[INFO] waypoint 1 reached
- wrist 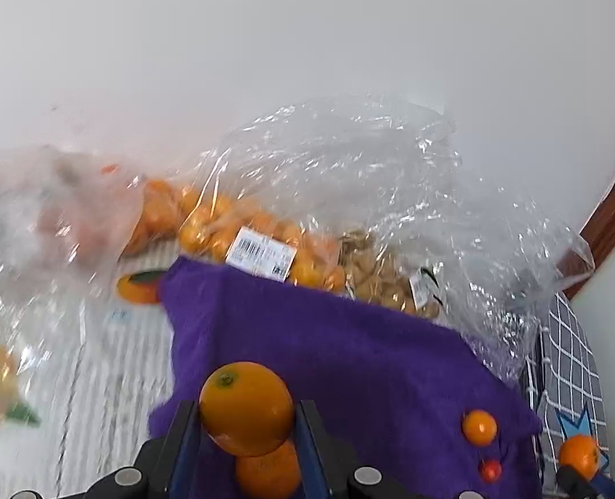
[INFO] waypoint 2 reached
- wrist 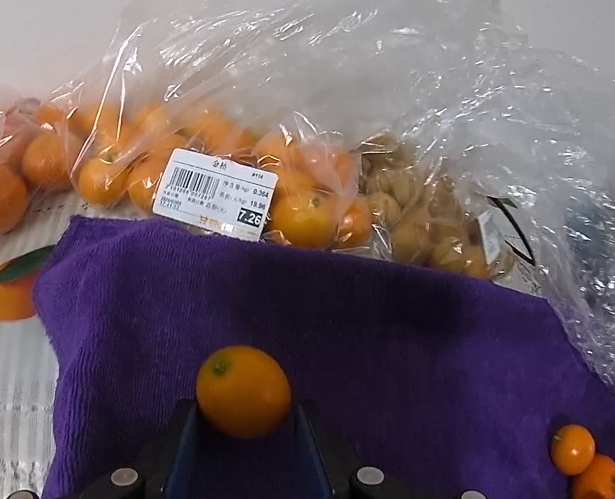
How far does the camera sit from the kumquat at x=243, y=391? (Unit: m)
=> 0.102
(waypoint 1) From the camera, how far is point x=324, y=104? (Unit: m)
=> 0.339
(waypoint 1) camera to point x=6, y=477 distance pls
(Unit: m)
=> 0.115
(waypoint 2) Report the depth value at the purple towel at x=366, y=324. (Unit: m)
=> 0.158
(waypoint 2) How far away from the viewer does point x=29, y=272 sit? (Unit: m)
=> 0.134
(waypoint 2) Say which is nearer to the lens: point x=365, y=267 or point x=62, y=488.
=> point x=62, y=488
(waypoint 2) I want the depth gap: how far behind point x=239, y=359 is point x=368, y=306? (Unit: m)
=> 0.047
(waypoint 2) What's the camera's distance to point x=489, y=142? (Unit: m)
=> 0.191
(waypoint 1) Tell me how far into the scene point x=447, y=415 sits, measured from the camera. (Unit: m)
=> 0.289
